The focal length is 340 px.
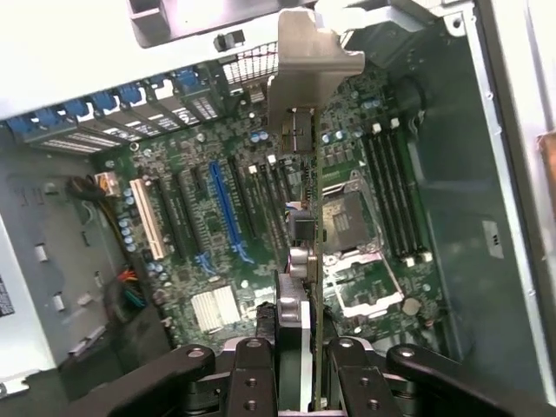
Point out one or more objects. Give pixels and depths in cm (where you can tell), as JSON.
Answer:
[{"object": "gpu", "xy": [315, 252]}, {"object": "motherboard", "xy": [209, 261], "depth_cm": 37.1}, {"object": "CPU socket", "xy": [351, 221], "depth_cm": 37.3}]

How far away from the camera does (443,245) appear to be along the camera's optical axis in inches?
13.92

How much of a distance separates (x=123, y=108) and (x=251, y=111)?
0.141 metres

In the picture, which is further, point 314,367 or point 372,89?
point 372,89

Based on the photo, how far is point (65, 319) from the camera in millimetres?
251

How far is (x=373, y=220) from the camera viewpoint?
373mm

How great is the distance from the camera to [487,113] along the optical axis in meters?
0.223

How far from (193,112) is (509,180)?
0.829 ft

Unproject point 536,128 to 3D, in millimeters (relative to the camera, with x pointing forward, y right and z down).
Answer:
(219, 168, -55)

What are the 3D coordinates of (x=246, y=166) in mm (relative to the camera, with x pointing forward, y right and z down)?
(364, -33, -49)

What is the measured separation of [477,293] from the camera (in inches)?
12.19

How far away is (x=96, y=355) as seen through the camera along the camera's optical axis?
0.814 ft

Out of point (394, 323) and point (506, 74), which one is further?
point (394, 323)

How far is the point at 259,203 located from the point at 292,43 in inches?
10.74

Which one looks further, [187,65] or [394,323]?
[394,323]

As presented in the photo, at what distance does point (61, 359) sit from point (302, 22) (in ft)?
0.855

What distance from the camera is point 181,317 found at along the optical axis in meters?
0.375

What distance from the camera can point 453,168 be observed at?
11.46 inches
